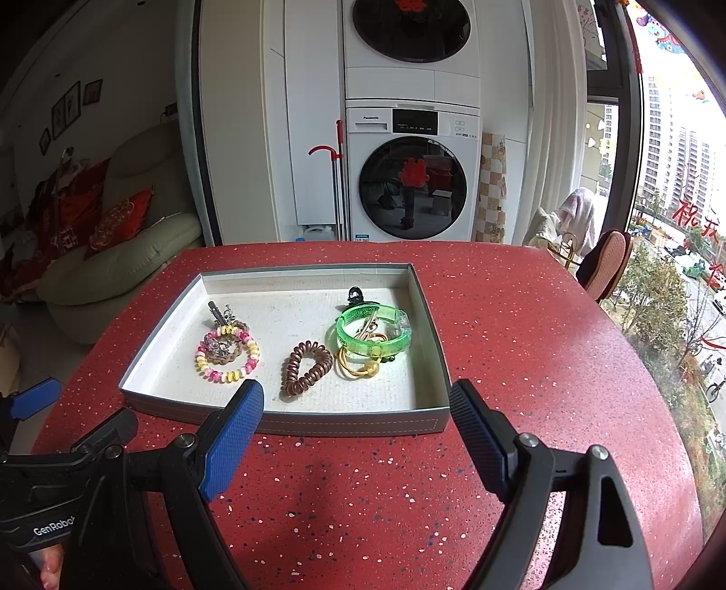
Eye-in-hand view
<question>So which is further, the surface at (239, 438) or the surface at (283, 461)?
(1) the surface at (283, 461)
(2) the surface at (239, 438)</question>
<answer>1</answer>
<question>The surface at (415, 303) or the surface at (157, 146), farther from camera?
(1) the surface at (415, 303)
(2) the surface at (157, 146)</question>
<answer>2</answer>
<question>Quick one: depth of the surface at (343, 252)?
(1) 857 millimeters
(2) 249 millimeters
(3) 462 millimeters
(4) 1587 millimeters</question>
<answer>3</answer>
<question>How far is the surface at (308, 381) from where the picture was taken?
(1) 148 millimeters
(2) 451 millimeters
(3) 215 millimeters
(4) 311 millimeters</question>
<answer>3</answer>
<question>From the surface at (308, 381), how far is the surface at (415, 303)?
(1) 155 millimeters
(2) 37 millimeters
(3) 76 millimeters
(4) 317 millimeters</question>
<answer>1</answer>
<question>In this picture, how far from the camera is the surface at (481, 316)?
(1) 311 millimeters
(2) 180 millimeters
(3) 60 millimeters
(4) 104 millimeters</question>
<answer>1</answer>
